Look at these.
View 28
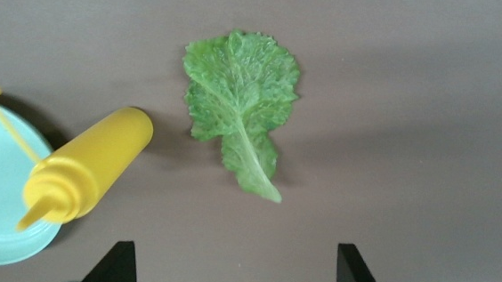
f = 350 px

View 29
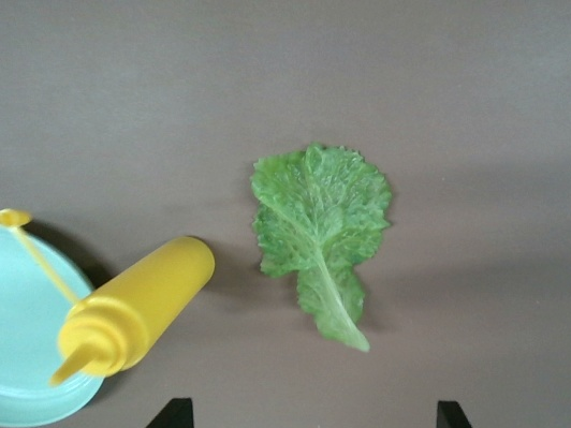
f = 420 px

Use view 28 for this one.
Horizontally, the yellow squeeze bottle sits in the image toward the left.
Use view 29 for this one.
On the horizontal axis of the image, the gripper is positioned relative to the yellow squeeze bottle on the right.
